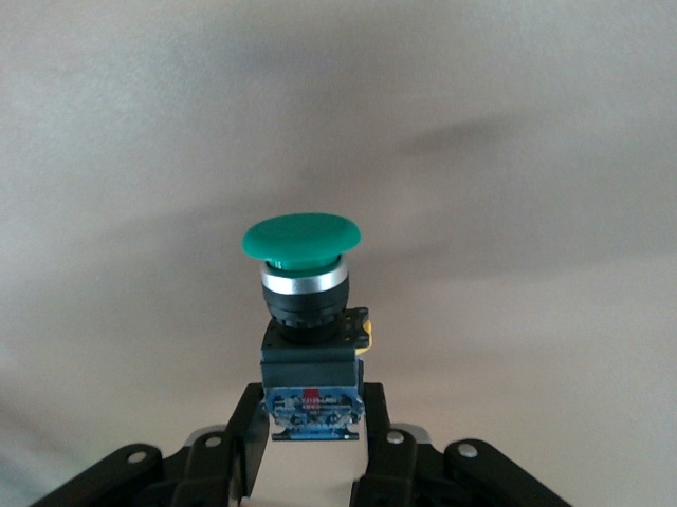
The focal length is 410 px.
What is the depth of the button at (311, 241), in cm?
13.6
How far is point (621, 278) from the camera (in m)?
0.208
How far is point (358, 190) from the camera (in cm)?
20.8
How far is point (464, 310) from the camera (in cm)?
23.7
